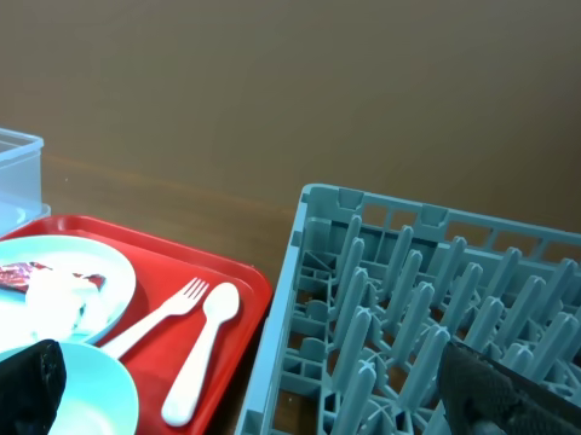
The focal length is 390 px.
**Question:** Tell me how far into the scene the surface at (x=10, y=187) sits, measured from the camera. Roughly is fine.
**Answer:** 41cm.

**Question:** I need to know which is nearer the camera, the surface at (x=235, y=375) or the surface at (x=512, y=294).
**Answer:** The surface at (x=235, y=375).

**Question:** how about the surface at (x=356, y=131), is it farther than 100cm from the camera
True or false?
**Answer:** False.

